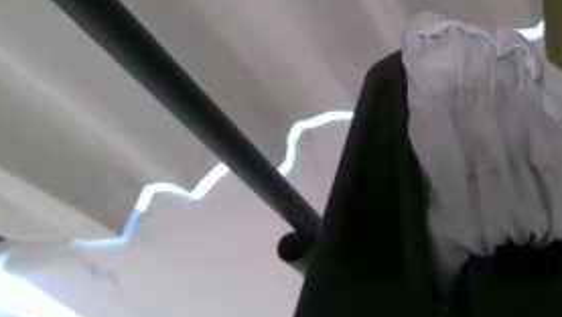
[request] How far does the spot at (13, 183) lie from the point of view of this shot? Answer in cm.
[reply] Around 138.5 centimeters
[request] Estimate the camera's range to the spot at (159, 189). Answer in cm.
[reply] Around 160.2 centimeters
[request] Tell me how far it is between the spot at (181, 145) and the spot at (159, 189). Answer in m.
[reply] Around 0.202 meters
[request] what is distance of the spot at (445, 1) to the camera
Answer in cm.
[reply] Around 125.2 centimeters
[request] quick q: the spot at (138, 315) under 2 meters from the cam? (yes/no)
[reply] Yes
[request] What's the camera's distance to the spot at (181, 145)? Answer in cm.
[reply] Around 144.2 centimeters
